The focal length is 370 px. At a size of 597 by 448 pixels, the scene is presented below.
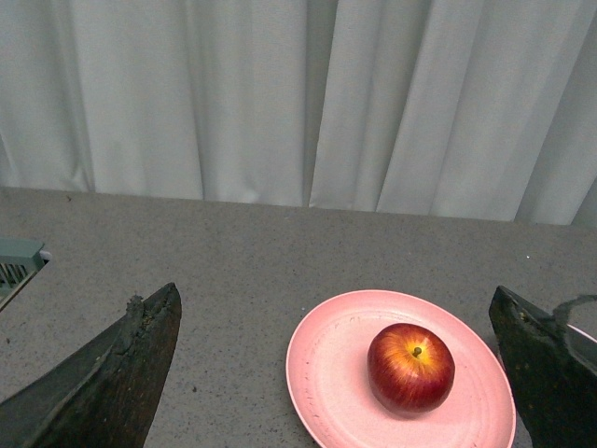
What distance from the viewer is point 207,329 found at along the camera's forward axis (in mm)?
443

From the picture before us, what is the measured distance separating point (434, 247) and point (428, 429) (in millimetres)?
329

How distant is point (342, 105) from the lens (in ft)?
1.915

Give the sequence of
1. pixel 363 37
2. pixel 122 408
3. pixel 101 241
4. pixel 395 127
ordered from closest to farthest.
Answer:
pixel 122 408, pixel 363 37, pixel 101 241, pixel 395 127

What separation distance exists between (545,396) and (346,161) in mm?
585

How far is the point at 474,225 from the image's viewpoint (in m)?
0.691

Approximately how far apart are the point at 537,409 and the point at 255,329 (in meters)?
0.388

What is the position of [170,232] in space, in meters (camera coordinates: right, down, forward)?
(-0.206, 0.005, 0.601)

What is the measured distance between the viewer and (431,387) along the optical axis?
1.064 ft

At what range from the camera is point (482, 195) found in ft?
2.232

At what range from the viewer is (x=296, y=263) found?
558mm

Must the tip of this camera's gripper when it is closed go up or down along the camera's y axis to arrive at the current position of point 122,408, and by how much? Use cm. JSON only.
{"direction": "down", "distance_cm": 1.7}

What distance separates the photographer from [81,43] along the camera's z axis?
54.8 centimetres

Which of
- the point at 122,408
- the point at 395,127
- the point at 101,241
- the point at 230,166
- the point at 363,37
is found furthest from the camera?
the point at 230,166

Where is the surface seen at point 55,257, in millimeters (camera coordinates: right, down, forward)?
(-351, 40, 535)

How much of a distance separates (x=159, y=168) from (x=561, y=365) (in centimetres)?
67.5

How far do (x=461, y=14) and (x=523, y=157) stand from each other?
0.272m

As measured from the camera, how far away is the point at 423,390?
0.324 m

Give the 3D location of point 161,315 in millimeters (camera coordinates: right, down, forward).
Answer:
(-31, 20, 85)

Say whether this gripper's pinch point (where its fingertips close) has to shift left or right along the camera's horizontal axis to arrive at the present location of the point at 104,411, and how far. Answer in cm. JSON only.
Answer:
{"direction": "left", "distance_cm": 4.6}

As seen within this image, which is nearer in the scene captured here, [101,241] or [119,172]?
[101,241]

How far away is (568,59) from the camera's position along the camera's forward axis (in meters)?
0.556

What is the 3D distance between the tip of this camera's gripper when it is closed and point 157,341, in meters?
0.046

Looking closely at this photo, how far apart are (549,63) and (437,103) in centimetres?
17.0

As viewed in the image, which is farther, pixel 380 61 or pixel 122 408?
pixel 380 61

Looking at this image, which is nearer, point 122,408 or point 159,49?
point 122,408

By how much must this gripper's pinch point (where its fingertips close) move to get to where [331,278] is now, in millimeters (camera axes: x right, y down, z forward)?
(38, 52, 433)
